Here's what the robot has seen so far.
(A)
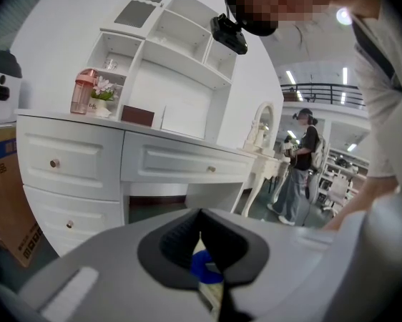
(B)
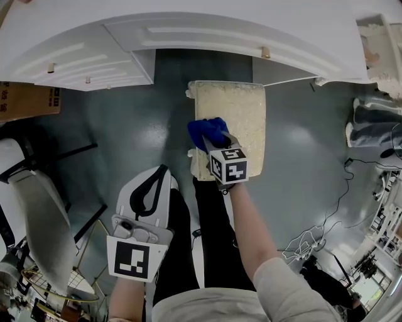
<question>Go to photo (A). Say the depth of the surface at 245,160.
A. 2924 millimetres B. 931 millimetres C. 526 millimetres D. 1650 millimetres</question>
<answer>C</answer>
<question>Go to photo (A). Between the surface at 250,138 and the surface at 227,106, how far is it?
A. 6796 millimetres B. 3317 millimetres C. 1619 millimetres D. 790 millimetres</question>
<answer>D</answer>
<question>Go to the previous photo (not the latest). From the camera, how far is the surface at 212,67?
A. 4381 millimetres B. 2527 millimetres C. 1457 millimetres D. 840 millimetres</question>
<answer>D</answer>
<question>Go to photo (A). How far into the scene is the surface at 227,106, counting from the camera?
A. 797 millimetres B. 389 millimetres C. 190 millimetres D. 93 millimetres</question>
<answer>A</answer>
